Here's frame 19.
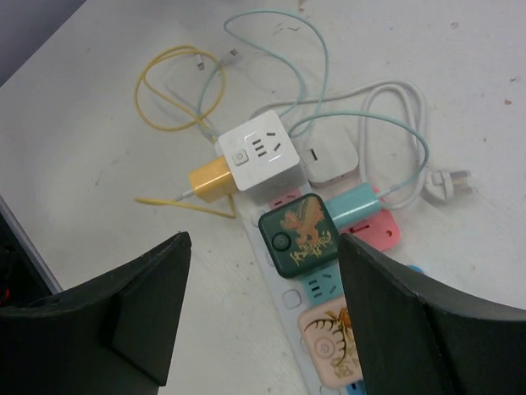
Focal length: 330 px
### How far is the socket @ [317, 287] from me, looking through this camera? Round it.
approx. 0.31 m

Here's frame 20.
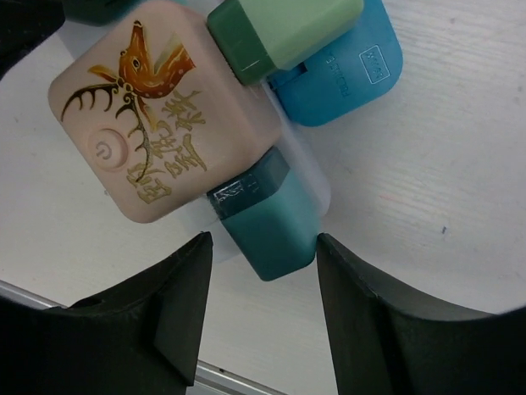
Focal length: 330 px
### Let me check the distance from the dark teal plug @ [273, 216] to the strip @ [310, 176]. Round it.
approx. 0.05 m

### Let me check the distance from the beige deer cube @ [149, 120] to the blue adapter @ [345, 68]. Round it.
approx. 0.08 m

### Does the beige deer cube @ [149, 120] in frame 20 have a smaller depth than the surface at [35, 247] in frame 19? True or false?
true

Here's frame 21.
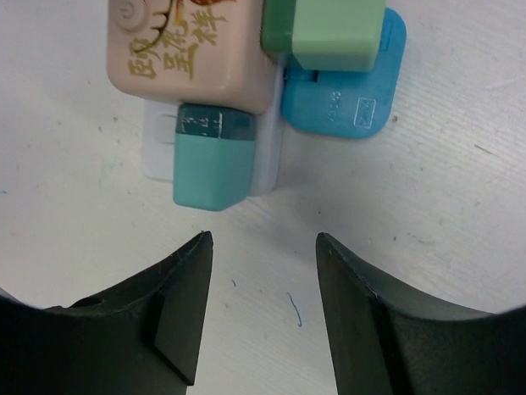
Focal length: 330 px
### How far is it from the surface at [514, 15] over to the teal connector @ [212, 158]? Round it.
approx. 0.16 m

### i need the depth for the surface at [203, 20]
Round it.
approx. 0.12 m

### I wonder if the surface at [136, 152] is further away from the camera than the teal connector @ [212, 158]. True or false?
true

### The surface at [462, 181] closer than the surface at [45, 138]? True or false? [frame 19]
true

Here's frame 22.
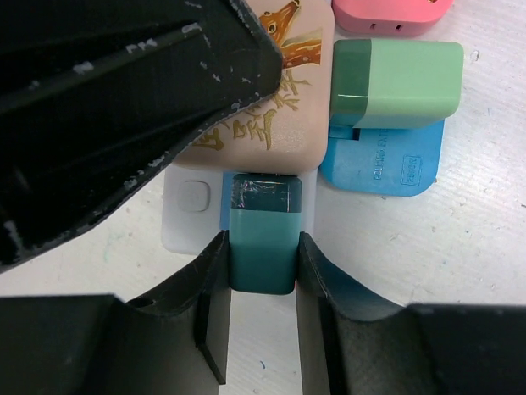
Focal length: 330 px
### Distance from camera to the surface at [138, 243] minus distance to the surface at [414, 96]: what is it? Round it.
approx. 0.10 m

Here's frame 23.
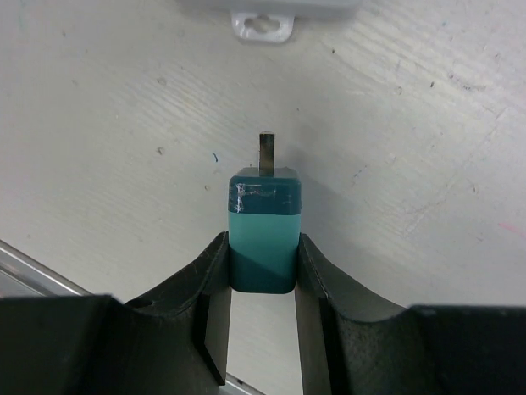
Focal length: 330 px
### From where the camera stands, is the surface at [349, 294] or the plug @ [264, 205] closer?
the surface at [349, 294]

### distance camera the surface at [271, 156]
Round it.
approx. 0.13 m

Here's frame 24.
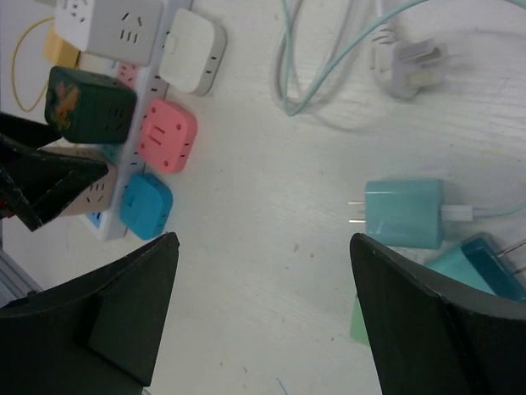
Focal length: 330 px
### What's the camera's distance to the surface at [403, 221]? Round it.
approx. 0.20 m

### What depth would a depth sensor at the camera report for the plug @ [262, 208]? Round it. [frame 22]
approx. 0.13 m

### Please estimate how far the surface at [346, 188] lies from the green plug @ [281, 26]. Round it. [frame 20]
approx. 0.11 m

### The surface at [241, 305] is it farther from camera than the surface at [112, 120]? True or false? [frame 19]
false

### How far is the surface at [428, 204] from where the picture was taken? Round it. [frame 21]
approx. 0.18 m

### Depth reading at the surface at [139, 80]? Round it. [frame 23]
approx. 0.17 m

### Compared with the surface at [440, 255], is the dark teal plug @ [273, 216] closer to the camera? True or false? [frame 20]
true

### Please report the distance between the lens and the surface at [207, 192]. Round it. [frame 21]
approx. 0.14 m

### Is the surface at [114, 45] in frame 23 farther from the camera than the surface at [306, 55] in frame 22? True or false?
true

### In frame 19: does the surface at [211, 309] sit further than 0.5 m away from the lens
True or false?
false

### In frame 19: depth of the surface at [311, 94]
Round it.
approx. 0.39 m

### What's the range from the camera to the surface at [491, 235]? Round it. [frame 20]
approx. 0.18 m

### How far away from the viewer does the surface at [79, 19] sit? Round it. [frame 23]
approx. 0.17 m

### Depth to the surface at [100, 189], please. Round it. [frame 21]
approx. 0.25 m

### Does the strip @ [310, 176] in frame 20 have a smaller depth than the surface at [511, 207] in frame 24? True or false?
true

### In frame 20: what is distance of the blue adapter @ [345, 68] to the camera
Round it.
approx. 0.13 m

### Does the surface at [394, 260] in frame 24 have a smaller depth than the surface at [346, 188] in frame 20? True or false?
true

